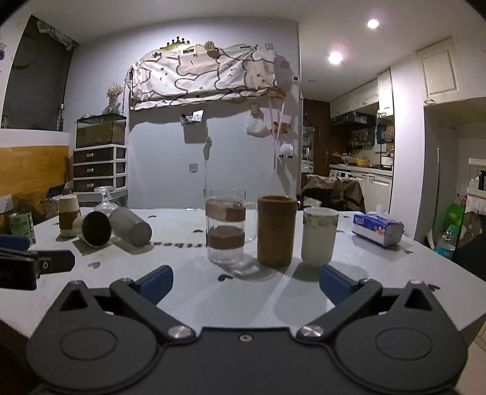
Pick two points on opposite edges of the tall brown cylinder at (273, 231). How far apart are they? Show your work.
Real size ≈ 6.4 cm
Edge pixels: (258, 231), (294, 231)
Apparent size = 294 - 258 = 36 px
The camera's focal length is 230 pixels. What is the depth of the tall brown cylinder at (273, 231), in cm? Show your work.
Distance from the camera = focal length × real size / apparent size = 230 × 6.4 / 36 = 40.9 cm
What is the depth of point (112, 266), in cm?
34.6
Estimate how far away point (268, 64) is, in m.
1.163
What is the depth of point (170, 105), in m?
1.212
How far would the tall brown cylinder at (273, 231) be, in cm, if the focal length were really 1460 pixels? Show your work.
Distance from the camera = focal length × real size / apparent size = 1460 × 6.4 / 36 = 259.6 cm
